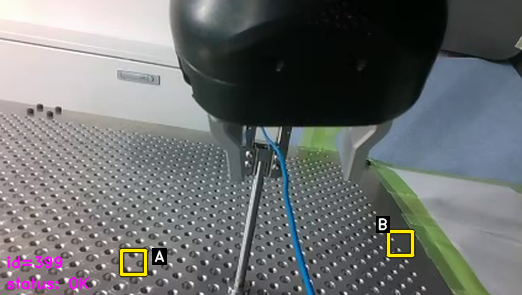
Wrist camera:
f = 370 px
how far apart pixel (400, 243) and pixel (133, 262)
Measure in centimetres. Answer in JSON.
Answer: {"answer_cm": 28.0}
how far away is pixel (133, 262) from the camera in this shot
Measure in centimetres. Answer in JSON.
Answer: {"answer_cm": 30.8}
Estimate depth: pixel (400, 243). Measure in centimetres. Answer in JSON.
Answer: {"answer_cm": 41.6}
